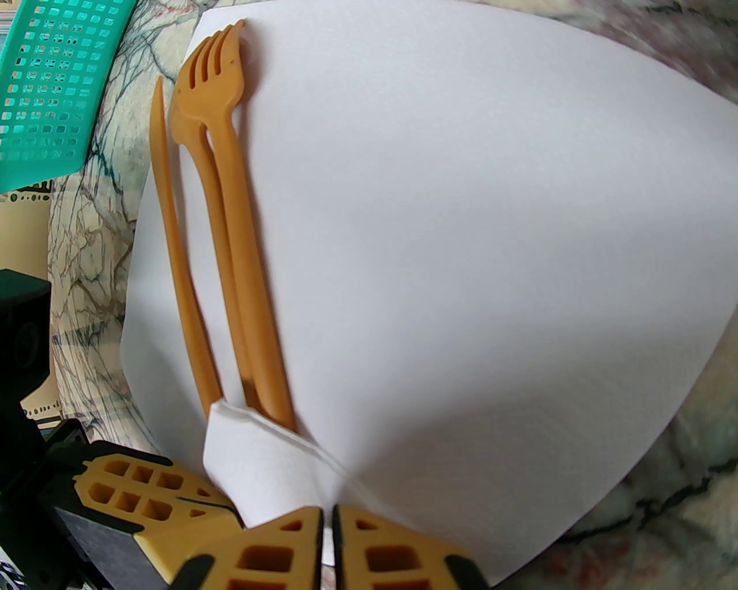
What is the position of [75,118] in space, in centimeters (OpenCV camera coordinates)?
(-20.6, -14.4, 22.7)

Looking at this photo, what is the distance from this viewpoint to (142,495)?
0.371 feet

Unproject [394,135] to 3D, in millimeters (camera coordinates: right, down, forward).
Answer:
(13, -34, 76)

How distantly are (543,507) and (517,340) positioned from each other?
0.114 feet

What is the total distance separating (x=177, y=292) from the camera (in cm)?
13.1

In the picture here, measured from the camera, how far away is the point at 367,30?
3.04 inches

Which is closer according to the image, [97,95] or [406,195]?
[406,195]

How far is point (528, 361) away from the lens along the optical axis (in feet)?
0.201

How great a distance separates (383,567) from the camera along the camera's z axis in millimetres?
66

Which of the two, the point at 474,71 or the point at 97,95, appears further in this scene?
the point at 97,95

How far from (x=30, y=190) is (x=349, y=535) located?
0.690 metres

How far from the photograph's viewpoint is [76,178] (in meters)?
0.296

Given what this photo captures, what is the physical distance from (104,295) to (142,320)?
0.081 m

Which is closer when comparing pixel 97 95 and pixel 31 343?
pixel 31 343

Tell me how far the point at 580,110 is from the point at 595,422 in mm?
54

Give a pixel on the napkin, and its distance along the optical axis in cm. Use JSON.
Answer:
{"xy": [462, 230], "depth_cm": 6.8}

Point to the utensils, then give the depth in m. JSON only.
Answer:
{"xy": [230, 172], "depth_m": 0.102}

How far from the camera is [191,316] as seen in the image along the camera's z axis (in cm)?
12.7

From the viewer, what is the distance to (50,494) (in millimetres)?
95
